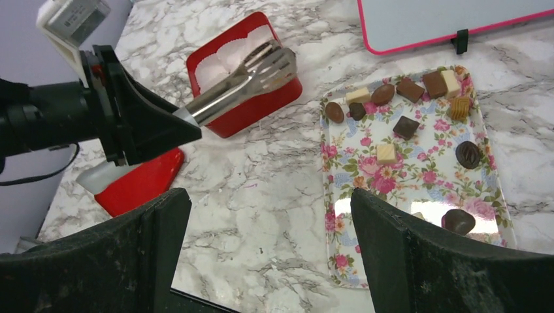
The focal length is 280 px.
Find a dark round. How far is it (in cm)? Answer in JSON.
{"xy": [468, 152], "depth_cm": 35.3}
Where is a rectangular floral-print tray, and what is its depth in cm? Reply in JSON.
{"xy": [426, 185], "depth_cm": 37.2}
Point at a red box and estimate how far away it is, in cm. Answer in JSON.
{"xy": [249, 112], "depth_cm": 49.1}
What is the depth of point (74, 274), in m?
0.066
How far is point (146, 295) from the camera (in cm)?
10.1
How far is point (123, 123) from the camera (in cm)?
25.9
